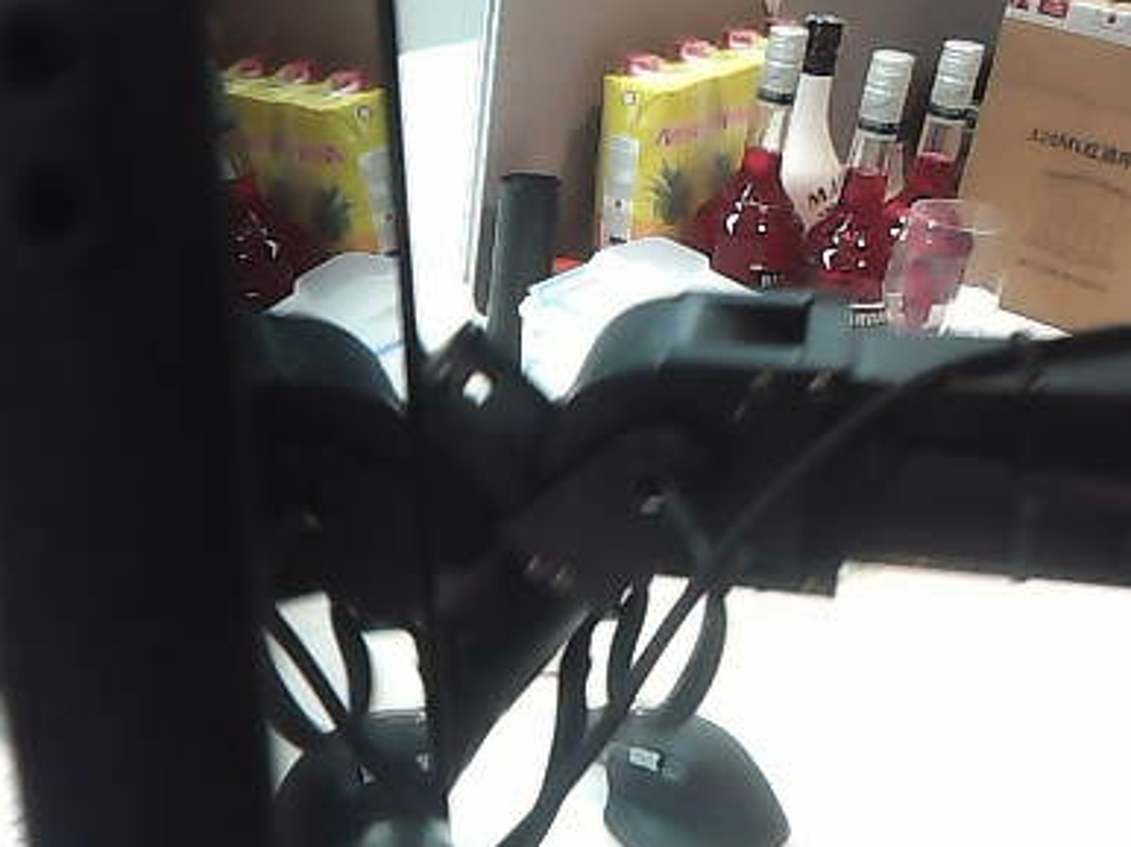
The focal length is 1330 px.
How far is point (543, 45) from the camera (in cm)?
102.6
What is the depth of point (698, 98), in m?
1.087
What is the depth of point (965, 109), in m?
1.056
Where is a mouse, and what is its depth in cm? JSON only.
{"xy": [692, 804], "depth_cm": 63.6}
